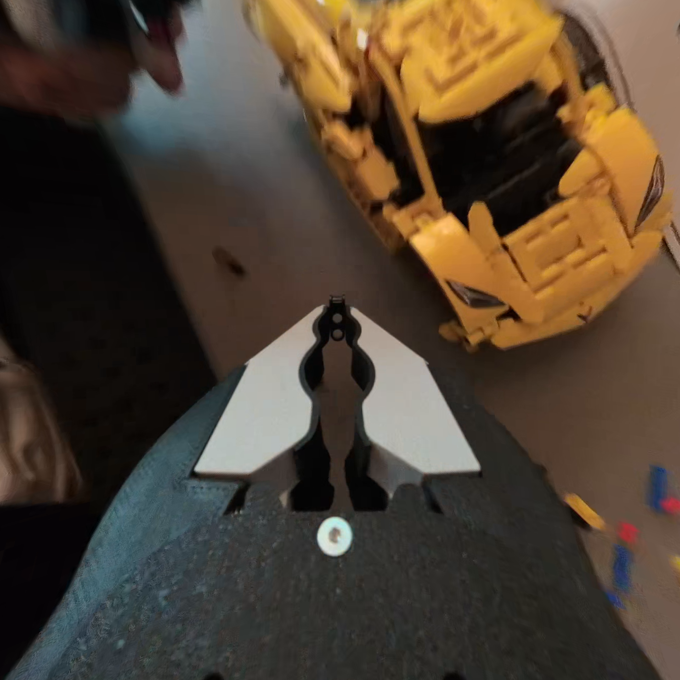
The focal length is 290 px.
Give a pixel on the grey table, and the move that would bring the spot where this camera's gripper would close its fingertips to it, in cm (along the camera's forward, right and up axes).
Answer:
(257,184), offset (4.5, -5.6, 9.3)

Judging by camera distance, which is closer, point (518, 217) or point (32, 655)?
point (32, 655)

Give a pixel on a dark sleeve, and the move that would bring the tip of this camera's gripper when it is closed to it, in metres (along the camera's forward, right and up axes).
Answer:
[55,220], offset (0.034, -0.185, 0.063)

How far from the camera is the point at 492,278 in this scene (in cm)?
13.6

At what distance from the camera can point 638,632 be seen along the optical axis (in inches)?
6.59

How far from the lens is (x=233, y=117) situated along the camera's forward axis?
202mm

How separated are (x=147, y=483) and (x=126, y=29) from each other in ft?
0.696

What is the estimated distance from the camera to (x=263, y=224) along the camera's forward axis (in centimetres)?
19.6

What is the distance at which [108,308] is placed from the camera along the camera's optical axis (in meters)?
0.180

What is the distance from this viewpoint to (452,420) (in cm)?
7.6

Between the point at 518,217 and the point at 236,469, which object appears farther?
the point at 518,217

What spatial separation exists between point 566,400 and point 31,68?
336 millimetres

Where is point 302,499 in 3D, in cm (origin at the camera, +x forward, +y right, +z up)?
(18.3, -2.4, -10.2)

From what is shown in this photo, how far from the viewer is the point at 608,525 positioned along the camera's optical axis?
0.559 feet

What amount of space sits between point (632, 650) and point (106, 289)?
0.248 meters

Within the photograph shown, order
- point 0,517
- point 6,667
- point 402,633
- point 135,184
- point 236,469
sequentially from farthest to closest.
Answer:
point 135,184 → point 0,517 → point 6,667 → point 236,469 → point 402,633

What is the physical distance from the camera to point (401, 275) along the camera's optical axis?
0.187 m

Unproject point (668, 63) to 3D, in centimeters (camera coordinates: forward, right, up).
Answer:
(16.1, 18.5, 15.5)

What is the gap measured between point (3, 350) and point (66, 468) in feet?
0.307

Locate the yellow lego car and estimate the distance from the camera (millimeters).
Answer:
(497, 184), 142 millimeters
